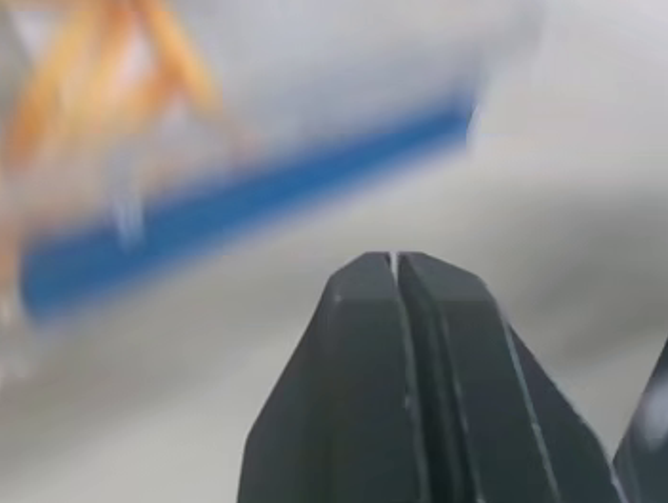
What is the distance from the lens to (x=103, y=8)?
23.1cm

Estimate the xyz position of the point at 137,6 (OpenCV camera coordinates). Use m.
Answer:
(-0.062, -0.078, 0.236)

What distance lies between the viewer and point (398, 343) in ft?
0.232

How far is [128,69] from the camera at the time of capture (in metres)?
0.224

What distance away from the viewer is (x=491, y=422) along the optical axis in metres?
0.063

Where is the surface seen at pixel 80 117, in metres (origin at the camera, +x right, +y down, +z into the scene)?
(-0.071, -0.038, 0.211)

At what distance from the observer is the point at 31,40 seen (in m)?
0.215

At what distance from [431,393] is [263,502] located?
0.056 ft

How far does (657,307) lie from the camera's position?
11.26 inches

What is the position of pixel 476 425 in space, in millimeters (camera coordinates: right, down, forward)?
(12, 15, 63)

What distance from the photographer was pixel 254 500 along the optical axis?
0.062 m

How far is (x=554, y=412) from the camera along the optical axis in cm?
6.6

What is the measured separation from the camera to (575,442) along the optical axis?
2.51 inches
